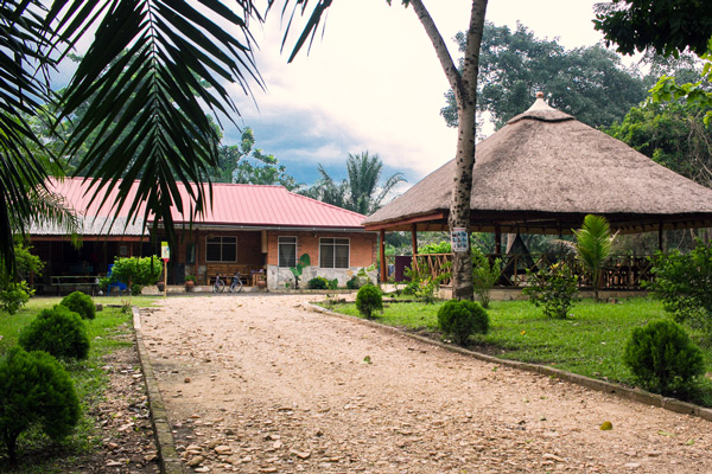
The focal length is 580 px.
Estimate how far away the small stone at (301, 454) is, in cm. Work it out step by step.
Edge pixels: (290, 452), (311, 454)
Real size ≈ 15.3 cm
Size in the image = √((311 − 290)² + (454 − 452)²) = 21 px
Depth = focal length × real size ÷ size in the image = 580 × 15.3 ÷ 21 = 422.6 cm
